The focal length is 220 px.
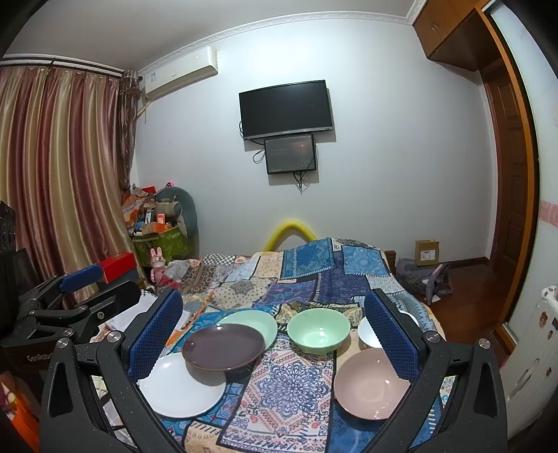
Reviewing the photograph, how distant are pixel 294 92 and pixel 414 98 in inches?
41.90

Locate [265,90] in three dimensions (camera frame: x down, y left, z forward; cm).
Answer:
(-116.7, 6.3, 150.5)

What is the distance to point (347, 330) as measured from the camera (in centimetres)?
43.3

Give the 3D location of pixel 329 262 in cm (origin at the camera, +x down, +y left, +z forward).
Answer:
(13.7, -24.9, 92.5)

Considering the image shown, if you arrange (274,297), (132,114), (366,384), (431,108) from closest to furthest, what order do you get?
(366,384), (274,297), (431,108), (132,114)

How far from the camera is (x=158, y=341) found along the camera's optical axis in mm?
81

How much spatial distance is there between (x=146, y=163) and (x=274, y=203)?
4.974ft

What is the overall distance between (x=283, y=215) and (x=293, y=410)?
63.84 inches

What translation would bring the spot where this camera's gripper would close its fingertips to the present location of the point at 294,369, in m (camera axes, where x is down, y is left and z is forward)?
(0.248, -0.043, 0.246)

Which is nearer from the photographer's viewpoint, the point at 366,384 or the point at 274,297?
the point at 366,384

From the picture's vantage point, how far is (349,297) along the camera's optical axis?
672mm

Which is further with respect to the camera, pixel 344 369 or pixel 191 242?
pixel 191 242

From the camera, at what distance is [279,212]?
1836 mm

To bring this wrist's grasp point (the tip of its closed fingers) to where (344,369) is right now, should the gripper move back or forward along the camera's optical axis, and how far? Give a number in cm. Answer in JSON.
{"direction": "forward", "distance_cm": 19.1}

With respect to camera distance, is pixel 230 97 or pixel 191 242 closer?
pixel 230 97

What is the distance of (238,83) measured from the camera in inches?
62.83

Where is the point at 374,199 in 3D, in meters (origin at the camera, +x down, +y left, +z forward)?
(-0.266, -0.834, 1.623)

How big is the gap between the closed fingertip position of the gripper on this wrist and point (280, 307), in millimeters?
501

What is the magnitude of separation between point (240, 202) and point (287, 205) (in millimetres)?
425

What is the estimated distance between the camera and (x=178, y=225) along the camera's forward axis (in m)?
1.868

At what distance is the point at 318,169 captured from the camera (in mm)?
1668

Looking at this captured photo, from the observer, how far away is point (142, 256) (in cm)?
169.7

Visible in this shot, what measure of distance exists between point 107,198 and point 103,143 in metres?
0.569

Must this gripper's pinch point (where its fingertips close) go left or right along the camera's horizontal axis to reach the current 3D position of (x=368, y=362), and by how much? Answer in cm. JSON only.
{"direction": "right", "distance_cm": 18.5}

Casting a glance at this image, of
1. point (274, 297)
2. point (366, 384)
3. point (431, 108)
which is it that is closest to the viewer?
point (366, 384)

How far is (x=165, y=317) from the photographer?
0.296ft

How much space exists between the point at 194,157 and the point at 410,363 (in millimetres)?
2119
